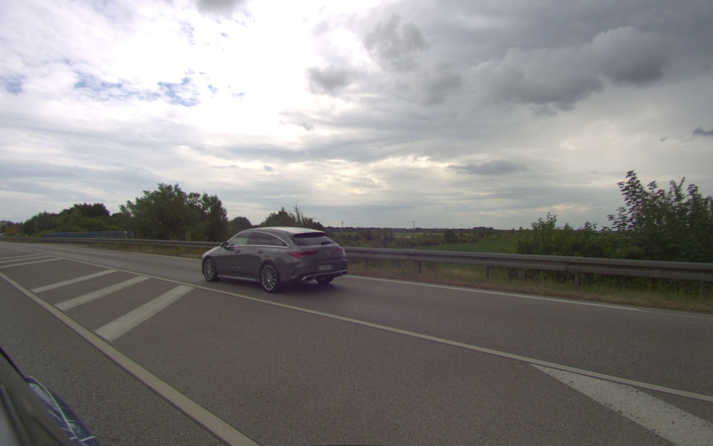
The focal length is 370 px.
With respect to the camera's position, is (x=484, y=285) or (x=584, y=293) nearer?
(x=584, y=293)

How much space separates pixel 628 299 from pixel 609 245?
9.71 ft

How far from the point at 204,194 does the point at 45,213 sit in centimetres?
5237

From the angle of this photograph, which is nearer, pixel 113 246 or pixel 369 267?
pixel 369 267

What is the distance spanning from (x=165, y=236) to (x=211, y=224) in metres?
5.16

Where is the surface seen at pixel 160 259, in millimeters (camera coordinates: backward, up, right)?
(-18027, -1810, -9266)

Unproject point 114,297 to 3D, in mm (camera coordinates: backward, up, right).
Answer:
(-7949, -1583, -5080)

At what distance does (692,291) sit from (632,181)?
282 centimetres

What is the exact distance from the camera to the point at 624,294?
7.09 meters

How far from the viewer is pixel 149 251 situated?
78.0 ft

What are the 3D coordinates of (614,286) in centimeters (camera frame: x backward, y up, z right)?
(-887, -151, 631)

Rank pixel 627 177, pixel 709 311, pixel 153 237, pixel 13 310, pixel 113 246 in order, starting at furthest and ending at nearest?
pixel 113 246 > pixel 153 237 > pixel 627 177 > pixel 13 310 > pixel 709 311

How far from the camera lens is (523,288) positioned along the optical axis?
26.2ft

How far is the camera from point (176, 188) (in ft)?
101

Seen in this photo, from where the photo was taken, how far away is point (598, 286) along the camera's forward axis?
299 inches

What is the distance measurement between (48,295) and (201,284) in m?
3.20

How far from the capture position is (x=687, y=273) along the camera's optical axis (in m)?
6.53

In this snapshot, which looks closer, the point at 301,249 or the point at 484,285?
the point at 301,249

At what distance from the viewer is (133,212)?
3109 cm

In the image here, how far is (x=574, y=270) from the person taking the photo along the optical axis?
7.71 meters

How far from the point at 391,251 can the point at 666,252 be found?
685cm

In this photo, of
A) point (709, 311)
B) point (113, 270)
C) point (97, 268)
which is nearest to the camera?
point (709, 311)

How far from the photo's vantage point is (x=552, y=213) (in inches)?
371
